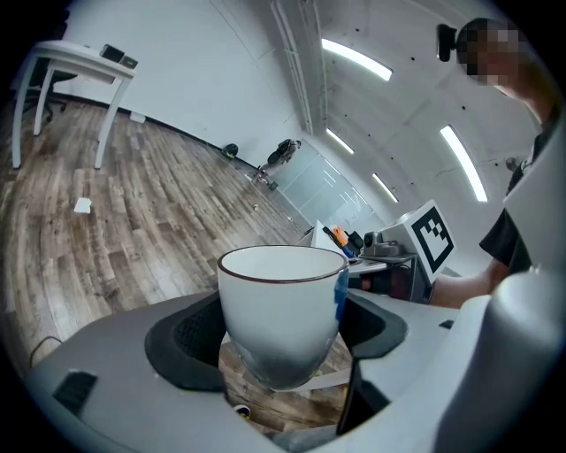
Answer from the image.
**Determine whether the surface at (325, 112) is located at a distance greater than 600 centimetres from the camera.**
No.

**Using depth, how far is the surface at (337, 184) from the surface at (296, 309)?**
563 centimetres.

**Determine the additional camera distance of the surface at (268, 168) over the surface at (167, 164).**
268 centimetres.

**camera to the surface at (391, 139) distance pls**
283 centimetres.

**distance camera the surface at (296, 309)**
6 centimetres.

